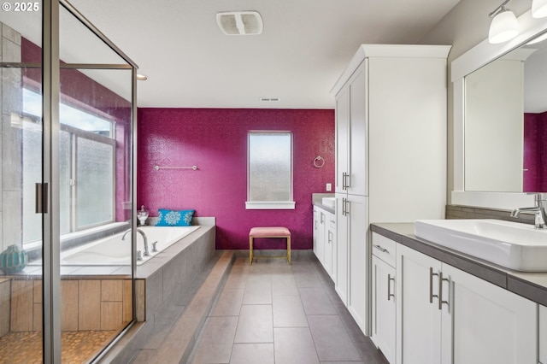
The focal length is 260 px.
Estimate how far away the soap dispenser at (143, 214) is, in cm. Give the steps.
Endpoints: (142, 205), (142, 225)
Physical span ≈ 32.7 cm
Span in pixels = 225 - 205 = 20 px
Distance from the camera = focal length * physical span / span in pixels = 260 * 32.7 / 20 = 425.1 cm
